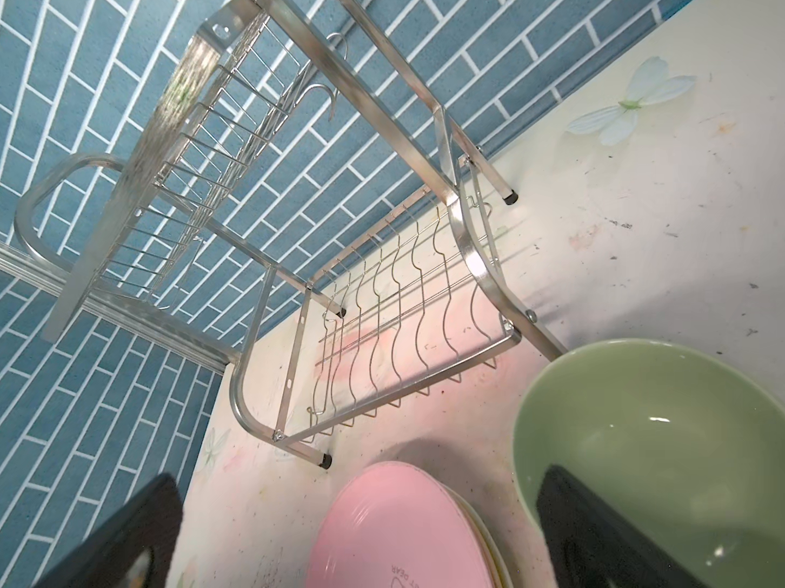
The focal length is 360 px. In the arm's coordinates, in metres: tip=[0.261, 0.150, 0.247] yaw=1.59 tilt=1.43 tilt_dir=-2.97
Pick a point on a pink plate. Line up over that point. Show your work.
Pink plate: pixel (397, 535)
Spot straight below the gripper: below the image
Error right in the image ~ -0.166 m
Error up in the image ~ 0.076 m
Image right, in the arm's axes = (cos(yaw), sin(yaw)) = (cos(1.59), sin(1.59)) = (-0.019, 1.000)
Image up, in the arm's axes = (-sin(yaw), cos(yaw)) = (-1.000, -0.019)
Move = error right * image right + error up * image up = -0.166 * (-0.019, 1.000) + 0.076 * (-1.000, -0.019) = (-0.073, -0.167) m
Target = tip + move = (0.261, 0.150) + (-0.073, -0.167) = (0.188, -0.017) m
Distance to move = sqrt((-0.073)**2 + (-0.167)**2) = 0.182 m
Lined up before the move (within 0.02 m)? 0.182 >= 0.02, so no
